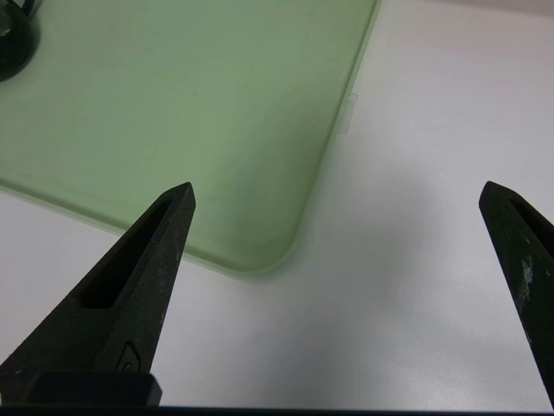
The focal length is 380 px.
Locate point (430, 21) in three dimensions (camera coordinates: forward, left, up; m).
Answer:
(0.258, -0.109, 0.133)

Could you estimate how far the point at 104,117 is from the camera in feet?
0.973

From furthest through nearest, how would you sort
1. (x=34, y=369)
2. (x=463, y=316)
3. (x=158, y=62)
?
(x=158, y=62) > (x=463, y=316) > (x=34, y=369)

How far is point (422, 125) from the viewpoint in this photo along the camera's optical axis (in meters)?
0.241

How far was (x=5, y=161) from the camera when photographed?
308 millimetres

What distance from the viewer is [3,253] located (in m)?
0.288

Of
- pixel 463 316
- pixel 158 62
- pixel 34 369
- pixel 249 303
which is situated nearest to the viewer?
pixel 34 369

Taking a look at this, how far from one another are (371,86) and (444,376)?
189mm

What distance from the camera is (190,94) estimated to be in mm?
284

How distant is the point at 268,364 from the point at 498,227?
0.167 metres

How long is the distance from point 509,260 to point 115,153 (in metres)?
0.269

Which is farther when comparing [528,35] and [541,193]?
[528,35]

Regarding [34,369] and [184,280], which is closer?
[34,369]

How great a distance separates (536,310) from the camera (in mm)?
80

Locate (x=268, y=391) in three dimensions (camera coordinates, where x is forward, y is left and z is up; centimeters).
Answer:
(22.2, 0.5, -10.9)

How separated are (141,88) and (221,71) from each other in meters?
0.065

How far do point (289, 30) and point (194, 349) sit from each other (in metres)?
0.233

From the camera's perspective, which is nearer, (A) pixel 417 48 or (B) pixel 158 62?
(A) pixel 417 48

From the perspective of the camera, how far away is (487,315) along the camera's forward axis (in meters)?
0.204

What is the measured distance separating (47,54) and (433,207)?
331 millimetres

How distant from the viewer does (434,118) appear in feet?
0.787

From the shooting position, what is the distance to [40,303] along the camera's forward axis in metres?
0.271

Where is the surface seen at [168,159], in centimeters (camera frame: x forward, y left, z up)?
(27.5, 7.7, 3.5)
